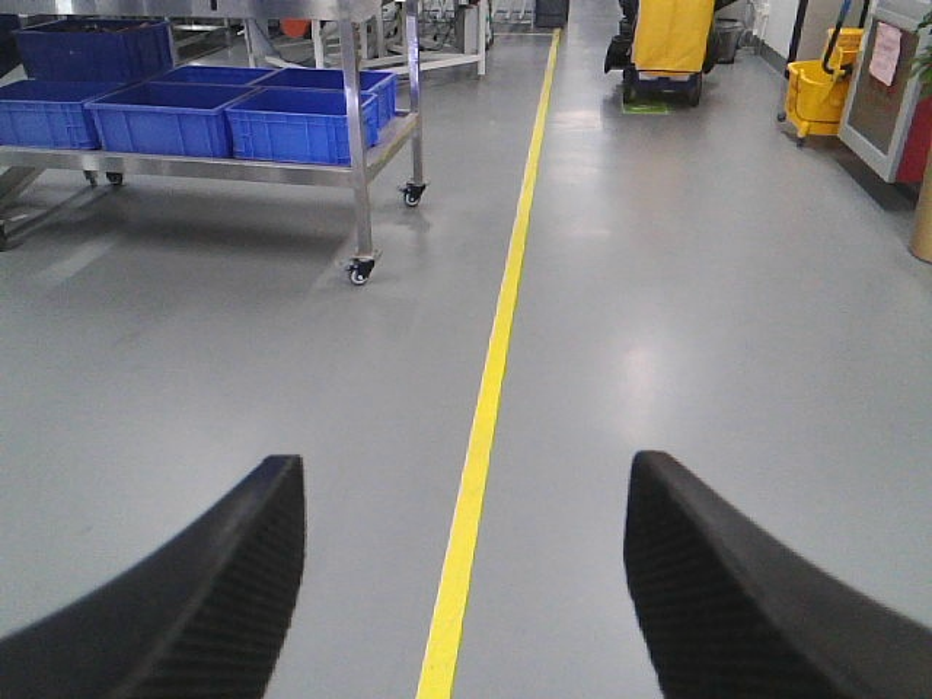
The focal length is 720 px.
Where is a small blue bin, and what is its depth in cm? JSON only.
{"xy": [150, 117], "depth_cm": 235.8}
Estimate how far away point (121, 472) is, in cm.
165.2
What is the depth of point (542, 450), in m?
1.720
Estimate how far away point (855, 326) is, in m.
2.230
